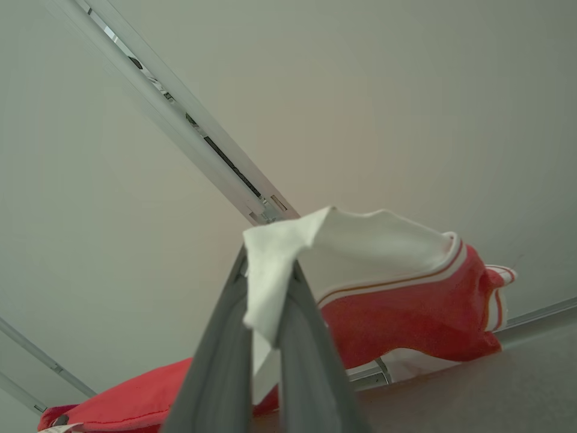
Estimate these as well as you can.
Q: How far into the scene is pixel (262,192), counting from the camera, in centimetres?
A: 48.5
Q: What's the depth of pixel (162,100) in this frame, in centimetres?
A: 43.7
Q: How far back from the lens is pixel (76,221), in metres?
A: 0.576
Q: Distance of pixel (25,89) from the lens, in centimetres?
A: 46.5
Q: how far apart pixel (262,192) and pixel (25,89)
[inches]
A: 18.2
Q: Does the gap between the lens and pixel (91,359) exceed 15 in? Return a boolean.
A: true
